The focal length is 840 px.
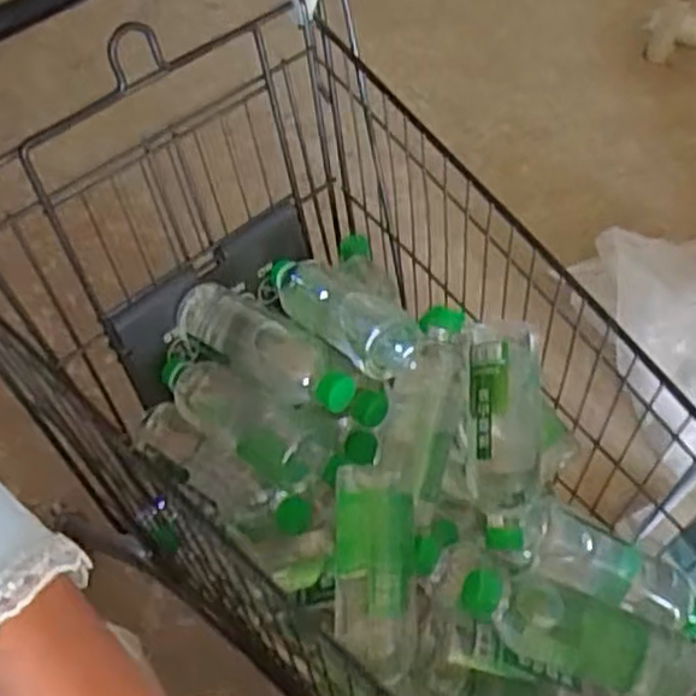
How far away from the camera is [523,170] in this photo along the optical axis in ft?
5.782

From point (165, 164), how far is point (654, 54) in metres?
1.619

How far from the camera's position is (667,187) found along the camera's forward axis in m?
1.823

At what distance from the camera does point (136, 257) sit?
0.768 metres

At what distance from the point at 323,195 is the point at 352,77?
0.443ft

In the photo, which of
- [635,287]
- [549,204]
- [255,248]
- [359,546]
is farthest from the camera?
[549,204]

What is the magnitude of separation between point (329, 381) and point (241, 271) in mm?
198

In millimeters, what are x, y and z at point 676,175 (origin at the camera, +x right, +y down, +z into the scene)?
(737, -388, 1862)

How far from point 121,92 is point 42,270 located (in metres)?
0.164

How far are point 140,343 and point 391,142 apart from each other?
313mm

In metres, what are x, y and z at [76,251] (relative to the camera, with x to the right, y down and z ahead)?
(-0.236, -0.084, 0.723)

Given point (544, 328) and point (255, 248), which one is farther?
point (255, 248)

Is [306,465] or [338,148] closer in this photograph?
[306,465]

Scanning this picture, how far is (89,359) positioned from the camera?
30.43 inches

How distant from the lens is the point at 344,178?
3.036ft

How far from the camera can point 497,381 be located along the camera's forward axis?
734 mm

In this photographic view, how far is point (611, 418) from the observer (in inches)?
29.69

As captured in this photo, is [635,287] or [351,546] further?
[635,287]

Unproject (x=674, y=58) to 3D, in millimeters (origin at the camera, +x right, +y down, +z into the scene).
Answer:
(776, -687, 1957)

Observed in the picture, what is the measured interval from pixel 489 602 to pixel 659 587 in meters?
0.196

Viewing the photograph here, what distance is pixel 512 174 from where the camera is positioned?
1.775 meters

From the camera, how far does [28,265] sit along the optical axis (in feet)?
2.284

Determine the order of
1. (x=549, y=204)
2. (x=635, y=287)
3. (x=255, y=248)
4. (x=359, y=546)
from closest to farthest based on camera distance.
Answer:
(x=359, y=546) → (x=255, y=248) → (x=635, y=287) → (x=549, y=204)
